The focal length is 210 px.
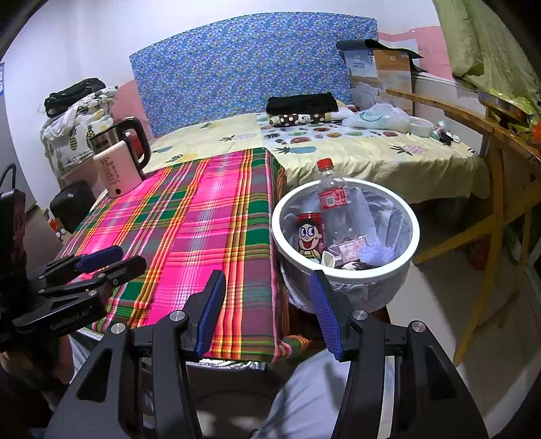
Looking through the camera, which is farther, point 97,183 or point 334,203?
point 97,183

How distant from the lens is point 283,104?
3.553 ft

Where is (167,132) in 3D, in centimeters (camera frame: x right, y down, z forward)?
(-79.4, -75.5, 145.6)

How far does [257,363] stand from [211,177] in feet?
1.42

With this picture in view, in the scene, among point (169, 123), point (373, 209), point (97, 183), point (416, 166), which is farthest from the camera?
point (169, 123)

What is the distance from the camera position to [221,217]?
36.3 cm

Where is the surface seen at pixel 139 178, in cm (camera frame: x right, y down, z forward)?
(-40.2, -14.9, 57.7)

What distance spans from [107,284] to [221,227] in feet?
0.76

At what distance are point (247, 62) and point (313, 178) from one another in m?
1.14

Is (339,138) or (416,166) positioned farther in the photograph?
(339,138)

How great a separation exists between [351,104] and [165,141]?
1.40 meters

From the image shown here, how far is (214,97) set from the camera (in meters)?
1.31

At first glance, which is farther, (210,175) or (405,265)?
(210,175)

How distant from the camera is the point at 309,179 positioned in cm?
67.8

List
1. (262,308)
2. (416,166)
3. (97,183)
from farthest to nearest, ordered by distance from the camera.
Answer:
(97,183)
(416,166)
(262,308)

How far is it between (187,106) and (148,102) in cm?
36.0

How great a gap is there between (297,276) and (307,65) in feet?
4.98

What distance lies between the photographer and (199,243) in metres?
0.32

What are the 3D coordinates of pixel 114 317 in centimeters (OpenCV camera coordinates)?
(-21.2, 13.3, 21.8)

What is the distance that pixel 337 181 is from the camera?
0.35m

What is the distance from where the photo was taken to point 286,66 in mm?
1166

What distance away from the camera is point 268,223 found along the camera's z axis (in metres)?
0.34

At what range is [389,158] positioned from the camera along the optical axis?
631 millimetres
